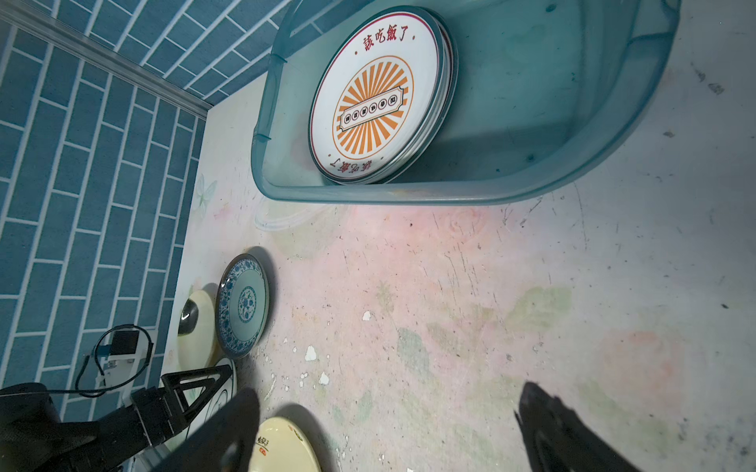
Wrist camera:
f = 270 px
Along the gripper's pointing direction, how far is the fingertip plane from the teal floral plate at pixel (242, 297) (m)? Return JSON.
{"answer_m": 0.289}
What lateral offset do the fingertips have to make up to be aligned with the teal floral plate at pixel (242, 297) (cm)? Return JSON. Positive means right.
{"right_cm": -22.9}
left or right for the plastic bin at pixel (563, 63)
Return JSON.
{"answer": "right"}
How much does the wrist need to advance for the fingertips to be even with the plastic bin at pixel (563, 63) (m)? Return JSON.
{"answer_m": 0.203}
